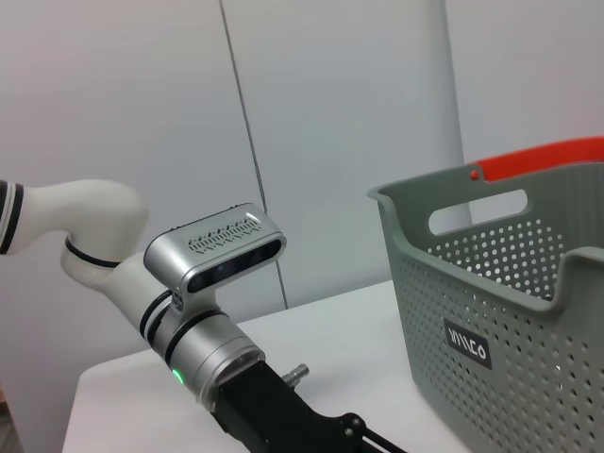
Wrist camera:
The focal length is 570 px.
Euclidean distance the surface at x=377, y=260 to the surface at x=128, y=24: 18.9 inches
Euclidean distance the surface at x=87, y=41 to the surface at x=280, y=63: 9.8 inches
Euclidean distance the surface at x=271, y=405 to the surface at x=446, y=338: 5.6 inches
